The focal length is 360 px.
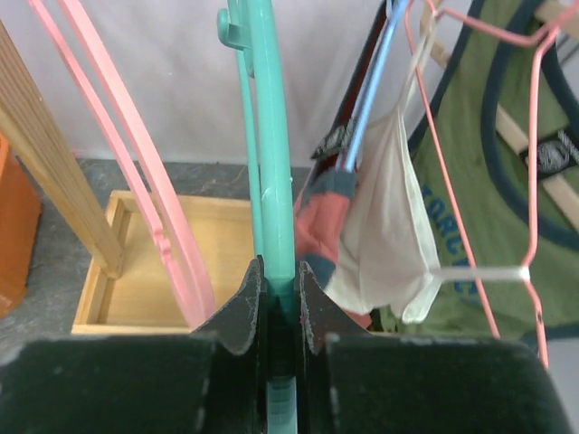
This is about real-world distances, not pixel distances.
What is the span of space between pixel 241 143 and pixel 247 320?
635 mm

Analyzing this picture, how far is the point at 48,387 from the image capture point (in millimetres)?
32

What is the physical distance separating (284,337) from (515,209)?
1.058 feet

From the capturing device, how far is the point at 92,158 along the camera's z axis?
0.672 meters

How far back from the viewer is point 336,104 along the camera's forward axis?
0.622 m

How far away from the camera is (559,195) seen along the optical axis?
1.023 ft

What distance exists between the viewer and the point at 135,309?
0.547 m

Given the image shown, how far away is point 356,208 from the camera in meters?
0.518

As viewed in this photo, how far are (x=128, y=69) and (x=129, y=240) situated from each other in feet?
0.903

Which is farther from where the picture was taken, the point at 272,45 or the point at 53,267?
the point at 53,267

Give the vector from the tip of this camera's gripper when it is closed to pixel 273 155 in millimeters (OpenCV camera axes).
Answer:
(-3, -42, -30)

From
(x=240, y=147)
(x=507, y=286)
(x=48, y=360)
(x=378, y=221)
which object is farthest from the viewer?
(x=240, y=147)

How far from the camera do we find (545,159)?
12.35 inches

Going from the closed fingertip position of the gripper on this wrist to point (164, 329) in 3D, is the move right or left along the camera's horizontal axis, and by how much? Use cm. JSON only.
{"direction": "left", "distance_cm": 17.5}

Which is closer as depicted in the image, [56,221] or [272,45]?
[272,45]

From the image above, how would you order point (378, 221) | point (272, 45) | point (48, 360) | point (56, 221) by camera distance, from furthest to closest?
point (56, 221) > point (378, 221) > point (272, 45) > point (48, 360)

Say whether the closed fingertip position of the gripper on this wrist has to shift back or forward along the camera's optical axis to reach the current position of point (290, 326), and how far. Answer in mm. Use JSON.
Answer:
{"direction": "back", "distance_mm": 38}

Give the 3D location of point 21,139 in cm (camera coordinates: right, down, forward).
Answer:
(-21.8, -6.4, 28.5)

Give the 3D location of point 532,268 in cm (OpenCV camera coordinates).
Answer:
(23.3, 4.8, 33.3)

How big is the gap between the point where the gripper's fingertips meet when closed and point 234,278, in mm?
467

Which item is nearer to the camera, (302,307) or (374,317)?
(302,307)

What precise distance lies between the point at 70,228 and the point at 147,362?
667mm

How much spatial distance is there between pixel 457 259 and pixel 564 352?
0.989 feet

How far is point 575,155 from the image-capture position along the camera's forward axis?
302 mm

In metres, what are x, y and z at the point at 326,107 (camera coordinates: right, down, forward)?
(0.068, -0.196, 0.627)

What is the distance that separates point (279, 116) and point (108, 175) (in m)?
0.636

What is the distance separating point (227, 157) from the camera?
71.7 centimetres
